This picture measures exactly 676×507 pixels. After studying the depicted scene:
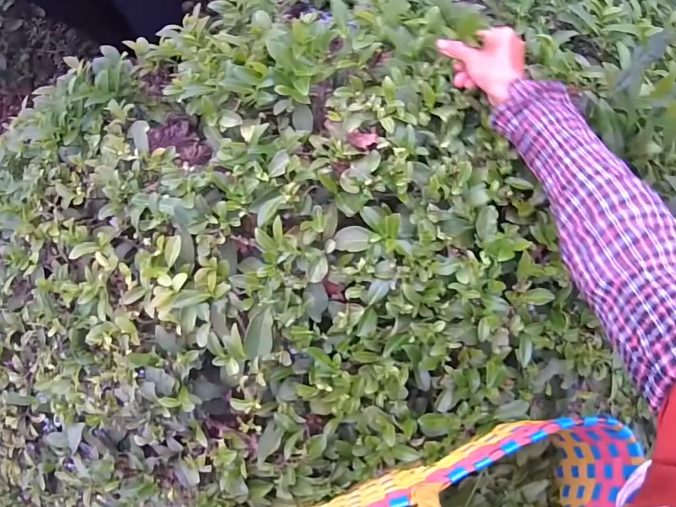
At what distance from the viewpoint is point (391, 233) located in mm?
391

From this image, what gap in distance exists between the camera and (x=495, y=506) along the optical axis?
34.1 cm

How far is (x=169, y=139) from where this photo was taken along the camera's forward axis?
1.36 m

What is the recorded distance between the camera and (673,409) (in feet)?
0.54

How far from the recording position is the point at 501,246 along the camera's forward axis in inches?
14.93
